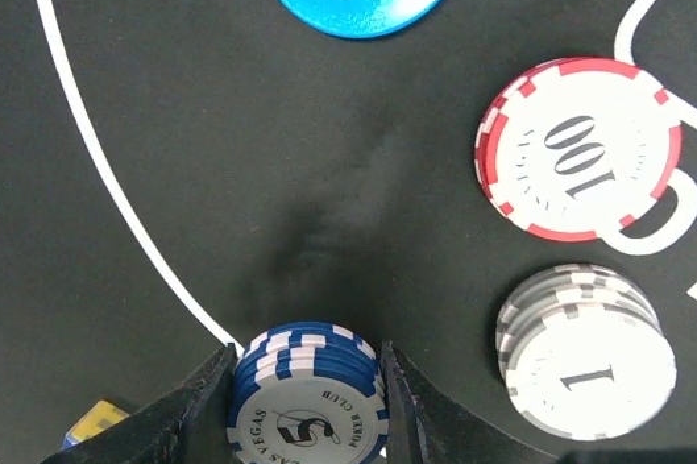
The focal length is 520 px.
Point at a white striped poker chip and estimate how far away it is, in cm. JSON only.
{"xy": [590, 375], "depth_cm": 13.0}
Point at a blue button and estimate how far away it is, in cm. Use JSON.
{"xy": [348, 3], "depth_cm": 11.5}
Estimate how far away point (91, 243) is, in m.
0.163
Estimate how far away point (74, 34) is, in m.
0.137
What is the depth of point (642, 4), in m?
0.107
